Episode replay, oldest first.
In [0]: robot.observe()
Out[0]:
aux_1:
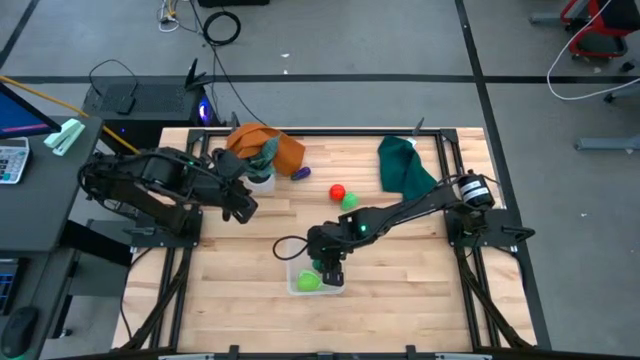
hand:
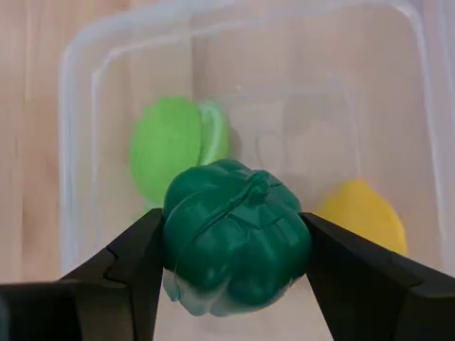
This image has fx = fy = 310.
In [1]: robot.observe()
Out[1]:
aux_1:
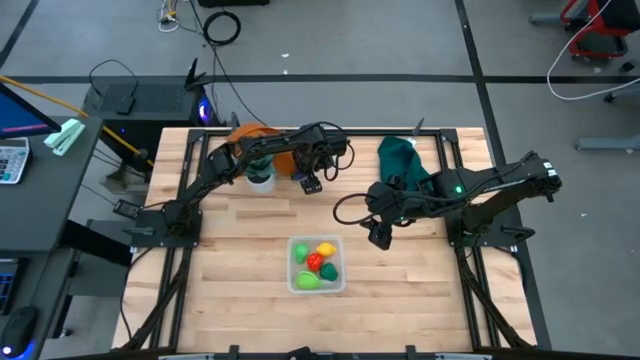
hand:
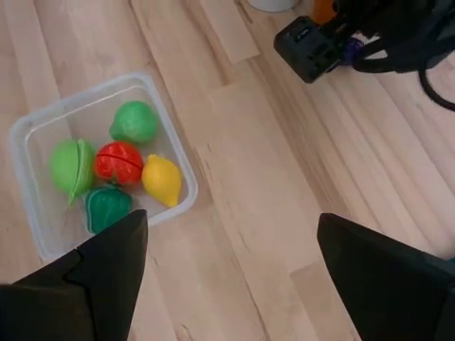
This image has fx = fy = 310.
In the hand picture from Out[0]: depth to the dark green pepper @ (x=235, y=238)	8.1 cm
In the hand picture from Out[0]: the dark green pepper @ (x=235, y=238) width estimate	4.4 cm
